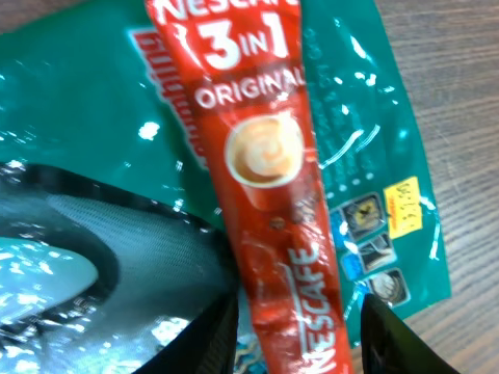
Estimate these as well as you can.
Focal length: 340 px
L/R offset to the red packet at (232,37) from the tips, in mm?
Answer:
left by 15 millimetres
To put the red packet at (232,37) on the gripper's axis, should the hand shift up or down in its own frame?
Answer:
up
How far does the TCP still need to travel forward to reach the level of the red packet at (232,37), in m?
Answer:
0.012 metres
